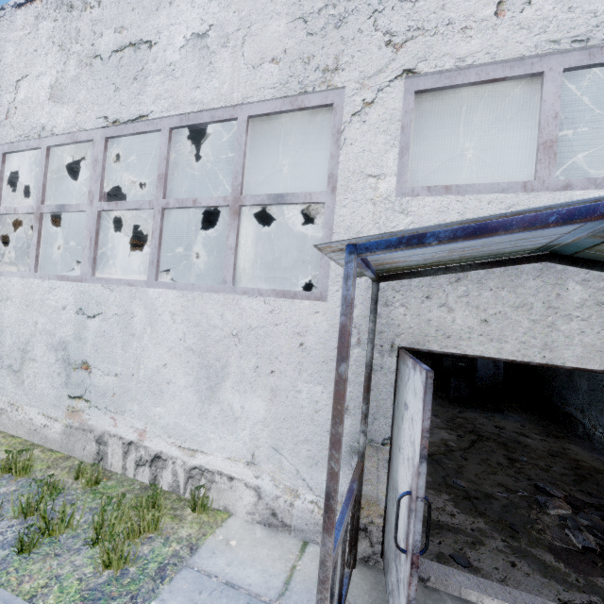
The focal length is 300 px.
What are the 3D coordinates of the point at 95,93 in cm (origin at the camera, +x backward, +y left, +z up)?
(-489, 334, 337)

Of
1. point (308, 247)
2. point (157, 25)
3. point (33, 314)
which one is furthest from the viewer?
point (308, 247)

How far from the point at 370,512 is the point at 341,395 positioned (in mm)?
2226

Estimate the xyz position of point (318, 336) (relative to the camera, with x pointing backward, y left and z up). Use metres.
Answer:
(-3.46, -0.19, -0.39)

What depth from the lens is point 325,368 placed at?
11.2 ft

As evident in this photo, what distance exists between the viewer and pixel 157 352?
4230 millimetres

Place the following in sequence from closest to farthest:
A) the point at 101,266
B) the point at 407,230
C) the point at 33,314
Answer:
the point at 407,230 → the point at 33,314 → the point at 101,266

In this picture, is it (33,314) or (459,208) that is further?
(33,314)

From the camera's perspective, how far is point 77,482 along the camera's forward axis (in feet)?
13.4

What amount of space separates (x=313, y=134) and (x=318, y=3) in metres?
4.07

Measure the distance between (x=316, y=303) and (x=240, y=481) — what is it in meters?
2.39

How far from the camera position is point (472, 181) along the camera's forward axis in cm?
948

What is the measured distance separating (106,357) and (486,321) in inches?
199

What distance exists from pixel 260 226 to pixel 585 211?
16831mm

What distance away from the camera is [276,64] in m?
3.80

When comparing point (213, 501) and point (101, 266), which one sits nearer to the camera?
point (213, 501)

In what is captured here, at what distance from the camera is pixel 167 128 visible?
14.4 ft

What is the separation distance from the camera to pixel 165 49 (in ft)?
14.5

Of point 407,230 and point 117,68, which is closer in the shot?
point 407,230

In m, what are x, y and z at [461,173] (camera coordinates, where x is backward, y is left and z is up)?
(-9.00, -4.74, 3.84)

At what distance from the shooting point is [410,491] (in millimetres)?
2129

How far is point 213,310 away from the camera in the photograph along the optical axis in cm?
395

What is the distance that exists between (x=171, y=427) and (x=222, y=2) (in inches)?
230
